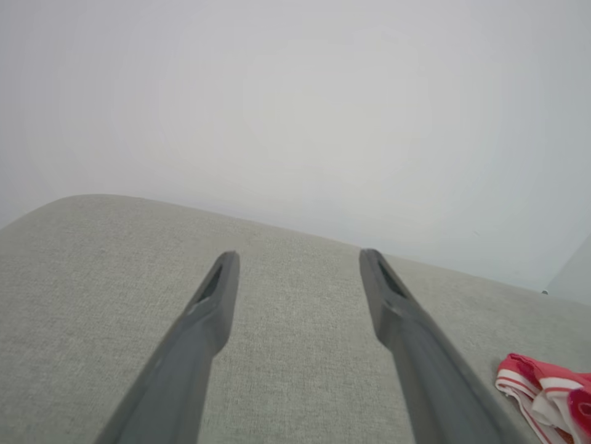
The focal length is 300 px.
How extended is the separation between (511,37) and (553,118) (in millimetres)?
170

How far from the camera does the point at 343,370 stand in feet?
0.79

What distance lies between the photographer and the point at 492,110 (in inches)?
18.91

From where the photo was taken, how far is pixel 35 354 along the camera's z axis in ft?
0.66

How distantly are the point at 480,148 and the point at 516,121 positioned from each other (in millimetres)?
69

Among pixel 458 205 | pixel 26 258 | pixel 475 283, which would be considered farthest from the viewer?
pixel 458 205

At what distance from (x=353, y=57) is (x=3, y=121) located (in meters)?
0.56

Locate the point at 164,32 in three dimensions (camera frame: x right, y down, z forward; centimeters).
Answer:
(-18.6, -26.8, 41.4)

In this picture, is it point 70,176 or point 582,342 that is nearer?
point 582,342

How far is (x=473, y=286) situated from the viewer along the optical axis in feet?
1.30

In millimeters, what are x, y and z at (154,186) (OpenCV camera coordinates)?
(-247, -63, 529)

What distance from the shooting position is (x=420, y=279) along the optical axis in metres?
0.38

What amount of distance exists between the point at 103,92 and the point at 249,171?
0.829 ft

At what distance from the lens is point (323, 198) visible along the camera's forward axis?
552 millimetres

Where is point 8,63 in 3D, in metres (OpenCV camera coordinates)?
(-0.426, -0.234, 0.421)

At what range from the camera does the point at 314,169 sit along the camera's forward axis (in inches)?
20.64

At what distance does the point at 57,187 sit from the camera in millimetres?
525

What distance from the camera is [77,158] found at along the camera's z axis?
0.50m

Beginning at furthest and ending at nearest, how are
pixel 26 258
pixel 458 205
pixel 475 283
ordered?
pixel 458 205 → pixel 475 283 → pixel 26 258

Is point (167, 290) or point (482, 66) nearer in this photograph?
point (167, 290)

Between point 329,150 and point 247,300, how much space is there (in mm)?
315

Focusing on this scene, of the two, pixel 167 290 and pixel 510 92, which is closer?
pixel 167 290

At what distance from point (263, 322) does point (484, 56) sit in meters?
0.48
